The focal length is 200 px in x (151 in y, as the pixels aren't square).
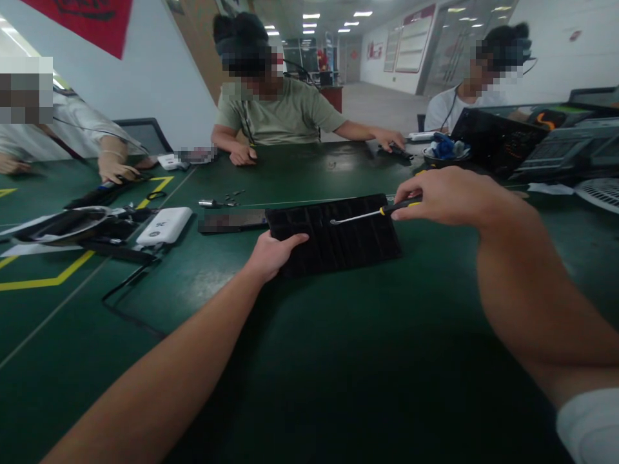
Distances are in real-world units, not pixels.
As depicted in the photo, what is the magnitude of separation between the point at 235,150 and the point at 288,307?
2.573 ft

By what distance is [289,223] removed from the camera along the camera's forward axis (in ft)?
1.207

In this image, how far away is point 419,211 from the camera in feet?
0.752

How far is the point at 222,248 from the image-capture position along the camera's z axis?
0.463m

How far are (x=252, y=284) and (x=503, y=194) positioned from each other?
336mm

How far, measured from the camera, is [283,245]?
1.120 ft

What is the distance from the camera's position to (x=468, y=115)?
2.234 feet

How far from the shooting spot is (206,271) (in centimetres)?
40.7

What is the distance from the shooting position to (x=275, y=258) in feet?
1.093

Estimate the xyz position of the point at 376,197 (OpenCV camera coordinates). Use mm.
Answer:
(134, -92, 385)

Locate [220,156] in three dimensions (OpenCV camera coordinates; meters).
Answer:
(-0.385, -0.440, 0.922)

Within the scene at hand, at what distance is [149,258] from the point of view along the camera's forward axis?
0.454 m

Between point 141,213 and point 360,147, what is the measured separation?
0.903 metres

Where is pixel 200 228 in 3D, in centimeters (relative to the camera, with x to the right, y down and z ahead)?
(-25.7, -1.3, 50.9)

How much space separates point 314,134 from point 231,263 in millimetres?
1061

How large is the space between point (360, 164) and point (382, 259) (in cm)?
68.0

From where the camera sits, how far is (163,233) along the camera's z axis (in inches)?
19.28

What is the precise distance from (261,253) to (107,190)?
2.431 ft
